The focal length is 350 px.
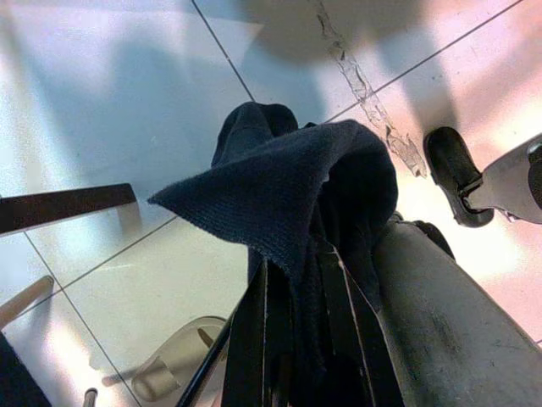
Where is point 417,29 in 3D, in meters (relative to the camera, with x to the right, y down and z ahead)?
(0.252, -0.303, 0.598)

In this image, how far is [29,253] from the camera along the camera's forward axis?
76.8 centimetres

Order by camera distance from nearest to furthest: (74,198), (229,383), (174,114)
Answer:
(229,383) < (74,198) < (174,114)

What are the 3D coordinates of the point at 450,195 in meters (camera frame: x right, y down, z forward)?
(0.324, -0.014, 0.627)

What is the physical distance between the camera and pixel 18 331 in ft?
2.642

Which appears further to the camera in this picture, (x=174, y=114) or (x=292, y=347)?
(x=174, y=114)

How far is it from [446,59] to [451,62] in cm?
1.0

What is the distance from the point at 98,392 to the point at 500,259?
3.044 feet

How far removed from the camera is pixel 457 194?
61.3cm

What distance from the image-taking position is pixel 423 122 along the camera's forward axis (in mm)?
627

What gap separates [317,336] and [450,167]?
2.048 feet

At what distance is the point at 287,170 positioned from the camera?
79 mm

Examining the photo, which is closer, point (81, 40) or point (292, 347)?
point (292, 347)

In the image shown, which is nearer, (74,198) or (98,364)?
(74,198)

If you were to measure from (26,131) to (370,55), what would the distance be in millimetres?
711

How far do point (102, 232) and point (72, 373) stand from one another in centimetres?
36.2

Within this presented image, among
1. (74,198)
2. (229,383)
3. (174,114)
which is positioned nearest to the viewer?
(229,383)

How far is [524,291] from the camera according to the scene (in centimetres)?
66.0

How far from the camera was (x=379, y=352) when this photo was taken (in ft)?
0.219

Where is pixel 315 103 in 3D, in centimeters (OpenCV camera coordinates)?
(7.9, -18.5, 63.9)

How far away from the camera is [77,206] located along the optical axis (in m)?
0.552

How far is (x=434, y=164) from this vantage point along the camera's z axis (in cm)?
62.2

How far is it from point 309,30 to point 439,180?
1.180ft
